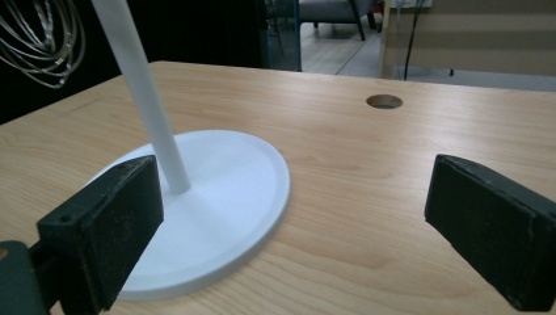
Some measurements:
### What's the range from the camera to point (266,101), in mm?
436 mm

### How far does point (400,151) lie from the point of view of this shot, in mm?
304 mm

### What's the depth of point (508,30) in this frame, in mm?
1181 mm

### What depth does the camera see point (459,194) at, in mm?
81 mm

